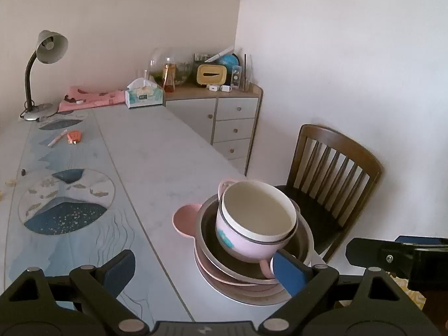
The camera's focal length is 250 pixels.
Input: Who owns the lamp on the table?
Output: I can't tell from the photo who owns the lamp.
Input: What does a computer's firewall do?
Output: It blocks unwanted network traffic.
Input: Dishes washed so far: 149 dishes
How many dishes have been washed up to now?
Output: 149 dishes
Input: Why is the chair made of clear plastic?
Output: It isn't; it looks like brown wood.
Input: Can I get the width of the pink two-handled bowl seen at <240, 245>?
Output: 11.7 cm, roughly.
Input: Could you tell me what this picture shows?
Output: A robot's gripper is in front of a table holding stacked bowls, a desk lamp and a tissue box, with a chair and a cabinet nearby.
